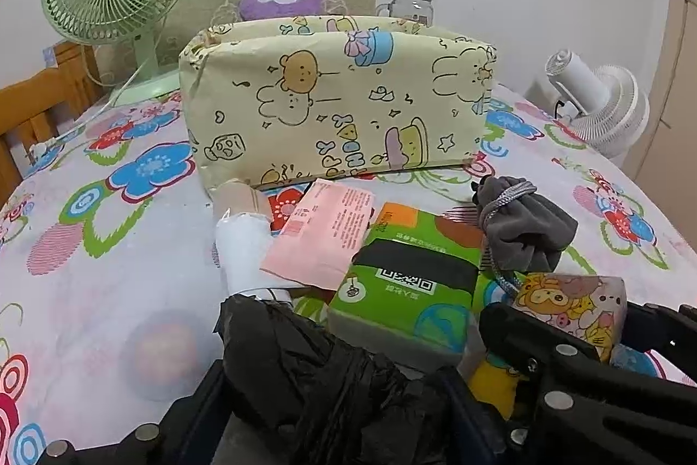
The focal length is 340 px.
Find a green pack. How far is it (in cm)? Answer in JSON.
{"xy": [403, 302], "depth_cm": 12.2}
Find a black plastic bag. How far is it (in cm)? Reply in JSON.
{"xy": [360, 430], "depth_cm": 8.5}
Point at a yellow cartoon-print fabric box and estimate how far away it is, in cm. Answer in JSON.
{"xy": [284, 100], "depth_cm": 16.1}
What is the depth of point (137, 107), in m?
0.368
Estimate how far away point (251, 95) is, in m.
0.154
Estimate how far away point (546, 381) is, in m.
0.073
